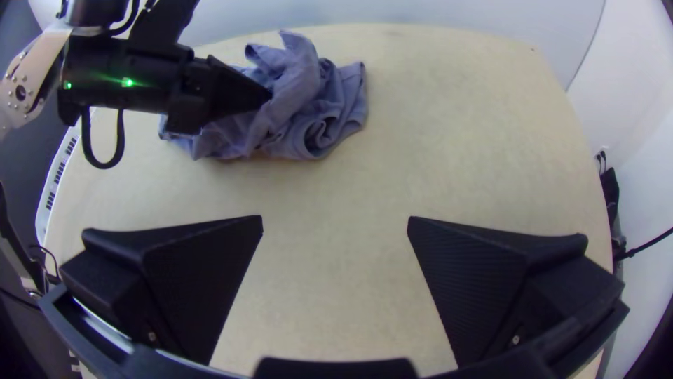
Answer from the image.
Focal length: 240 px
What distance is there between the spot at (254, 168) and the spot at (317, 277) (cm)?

13.9 centimetres or so.

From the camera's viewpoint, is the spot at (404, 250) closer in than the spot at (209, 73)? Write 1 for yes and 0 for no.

0

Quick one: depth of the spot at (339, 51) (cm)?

That's 35.4 centimetres.

